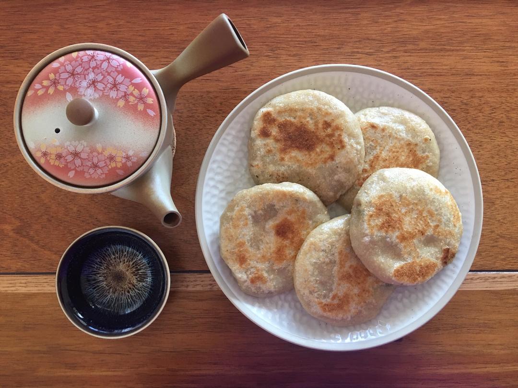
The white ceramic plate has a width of 22 cm.
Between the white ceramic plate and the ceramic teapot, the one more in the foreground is the ceramic teapot.
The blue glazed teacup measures 9 cm across.
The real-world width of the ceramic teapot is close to 15 cm.
